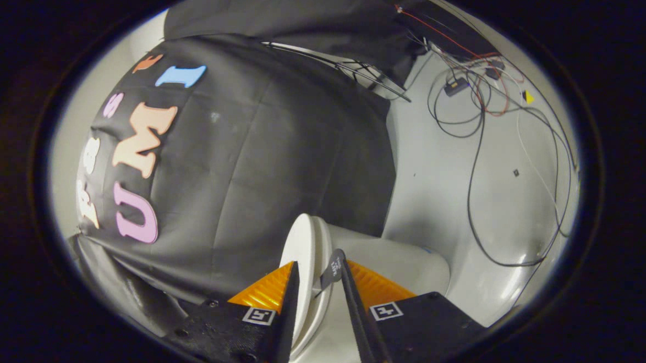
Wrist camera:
black cloth wall pixel: column 250, row 164
the point at column 273, row 166 range from camera: 58.2 centimetres
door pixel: no door in view
